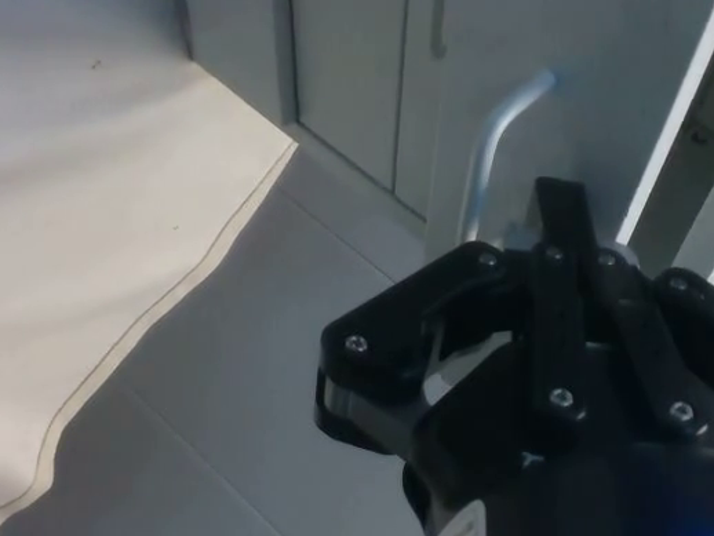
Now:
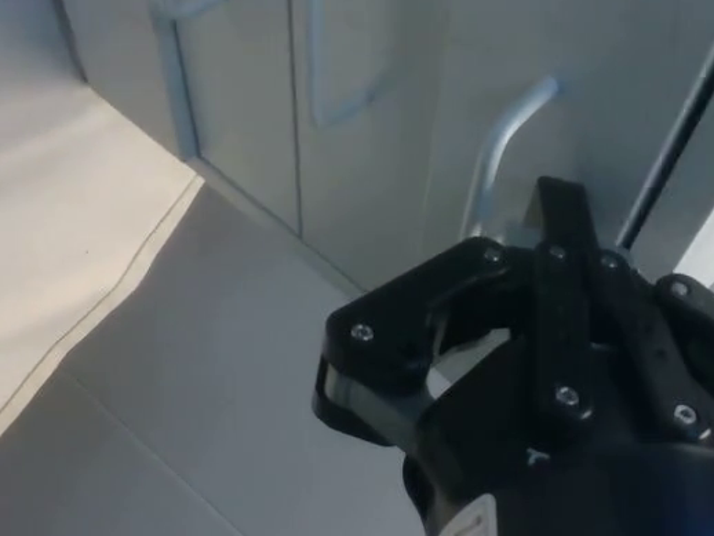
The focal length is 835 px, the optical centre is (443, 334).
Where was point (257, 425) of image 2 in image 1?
[304, 434]
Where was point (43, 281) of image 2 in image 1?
[136, 251]
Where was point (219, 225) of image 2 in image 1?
[274, 240]
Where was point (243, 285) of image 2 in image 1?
[295, 298]
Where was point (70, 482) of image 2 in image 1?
[121, 488]
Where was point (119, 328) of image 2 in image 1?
[173, 339]
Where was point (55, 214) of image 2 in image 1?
[153, 185]
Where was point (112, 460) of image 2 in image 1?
[162, 467]
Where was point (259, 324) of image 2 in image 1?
[310, 336]
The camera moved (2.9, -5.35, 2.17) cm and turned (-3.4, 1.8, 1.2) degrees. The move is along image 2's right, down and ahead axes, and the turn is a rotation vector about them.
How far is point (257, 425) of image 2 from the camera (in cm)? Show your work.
Match in image 1: (304, 434)
Lens distortion: small
With the camera's turn undone = (304, 434) rotated by (3.4, -1.8, -1.2) degrees = (279, 388)
Shift in y = 388 - 425 = -37 px
Pixels from centre = 388 - 334 = 54 px
Depth = (focal length * move down - pixels from centre * move ahead) / shift = (835 * (-5.35) - 54 * 2.17) / (-37) = (-4467.25 - 117.18) / (-37) = -4584.43 / (-37) = 123.9 cm
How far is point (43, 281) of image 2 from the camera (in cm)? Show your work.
Match in image 1: (136, 251)
Lens distortion: small
With the camera's turn undone = (136, 251) rotated by (3.4, -1.8, -1.2) degrees = (101, 206)
Shift in y = 206 - 281 = -75 px
Pixels from centre = 206 - 334 = -128 px
Depth = (focal length * move down - pixels from centre * move ahead) / shift = (835 * (-5.35) - (-128) * 2.17) / (-75) = (-4467.25 - (-277.76)) / (-75) = -4189.49 / (-75) = 55.9 cm
